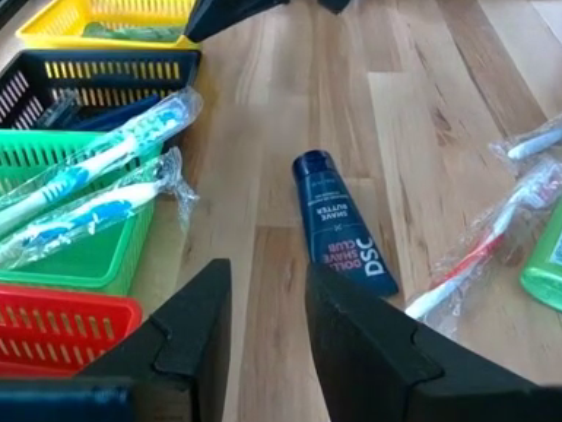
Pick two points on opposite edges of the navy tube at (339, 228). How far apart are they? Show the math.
Physical size ≈ 3.7 cm
Edge pixels: (307, 245), (361, 217)
Size in the image = √((361 − 307)² + (245 − 217)²) = 61 px
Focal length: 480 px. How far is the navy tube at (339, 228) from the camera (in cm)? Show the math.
Depth = focal length × physical size / size in the image = 480 × 3.7 / 61 = 29.1 cm
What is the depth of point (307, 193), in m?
0.301
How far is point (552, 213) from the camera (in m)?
0.283
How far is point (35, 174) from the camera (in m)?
0.321
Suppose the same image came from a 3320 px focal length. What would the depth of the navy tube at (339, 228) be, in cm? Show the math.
Depth = focal length × physical size / size in the image = 3320 × 3.7 / 61 = 201.4 cm
